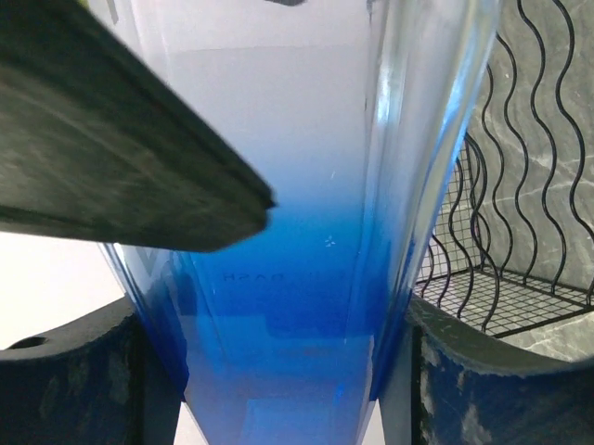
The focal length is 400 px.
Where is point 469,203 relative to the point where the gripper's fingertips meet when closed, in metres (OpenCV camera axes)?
(0.236, -0.044, 0.385)

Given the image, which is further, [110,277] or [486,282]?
[110,277]

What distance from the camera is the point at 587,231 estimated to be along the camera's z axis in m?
0.357

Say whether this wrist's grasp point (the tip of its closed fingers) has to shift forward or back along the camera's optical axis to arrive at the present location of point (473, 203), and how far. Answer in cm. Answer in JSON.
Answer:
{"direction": "forward", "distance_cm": 37.5}

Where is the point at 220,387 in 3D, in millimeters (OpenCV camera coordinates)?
(-21, 45, 107)

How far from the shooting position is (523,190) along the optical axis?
0.427m

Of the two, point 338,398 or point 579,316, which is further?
point 579,316

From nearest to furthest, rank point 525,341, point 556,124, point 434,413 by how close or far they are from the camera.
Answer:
1. point 434,413
2. point 556,124
3. point 525,341

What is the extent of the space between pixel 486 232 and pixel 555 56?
22.3 cm

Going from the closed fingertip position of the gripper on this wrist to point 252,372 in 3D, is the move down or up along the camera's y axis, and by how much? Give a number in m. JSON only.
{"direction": "down", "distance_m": 0.020}

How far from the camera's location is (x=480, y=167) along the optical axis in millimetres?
495

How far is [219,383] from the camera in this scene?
10.6 cm

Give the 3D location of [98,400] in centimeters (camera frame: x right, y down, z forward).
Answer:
(-3.7, 3.3, 7.4)

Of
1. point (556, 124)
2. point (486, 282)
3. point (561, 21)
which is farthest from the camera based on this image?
point (486, 282)

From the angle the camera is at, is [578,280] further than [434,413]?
Yes

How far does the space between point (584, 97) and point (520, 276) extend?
0.210 meters

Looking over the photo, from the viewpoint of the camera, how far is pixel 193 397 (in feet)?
0.364

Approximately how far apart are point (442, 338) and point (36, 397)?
0.071 metres

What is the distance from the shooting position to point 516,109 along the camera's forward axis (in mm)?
416

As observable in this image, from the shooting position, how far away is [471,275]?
55.9 cm

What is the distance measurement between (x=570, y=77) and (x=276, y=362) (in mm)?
382

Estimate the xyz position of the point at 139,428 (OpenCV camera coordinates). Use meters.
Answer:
(-0.037, 0.048, 0.093)

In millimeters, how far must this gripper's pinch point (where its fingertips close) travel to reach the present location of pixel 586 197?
335

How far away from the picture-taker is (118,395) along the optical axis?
82 mm

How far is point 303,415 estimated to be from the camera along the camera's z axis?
0.118 m

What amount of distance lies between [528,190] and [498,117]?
0.295ft

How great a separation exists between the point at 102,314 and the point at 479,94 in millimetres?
491
